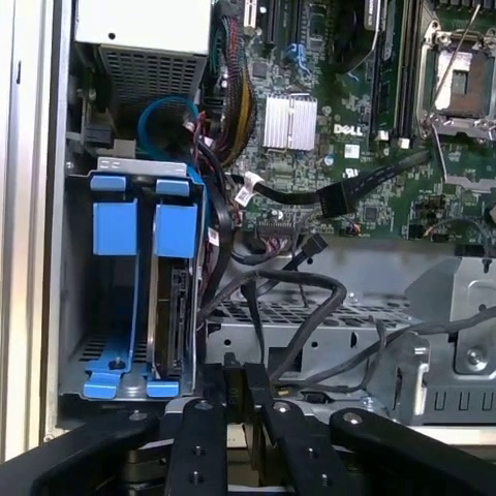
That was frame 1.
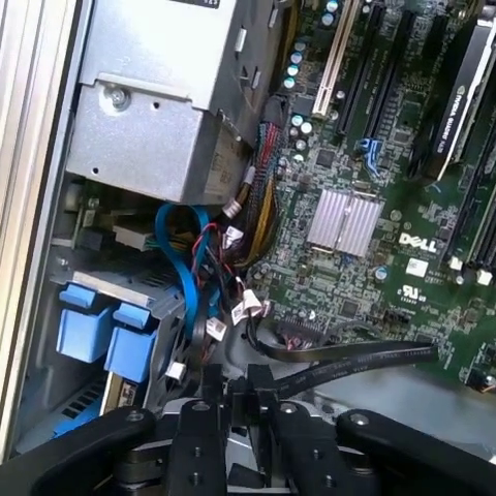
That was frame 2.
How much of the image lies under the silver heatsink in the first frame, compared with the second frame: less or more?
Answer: More.
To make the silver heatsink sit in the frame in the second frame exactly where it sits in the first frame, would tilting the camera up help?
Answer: No.
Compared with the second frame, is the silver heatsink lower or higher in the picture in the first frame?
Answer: Higher.
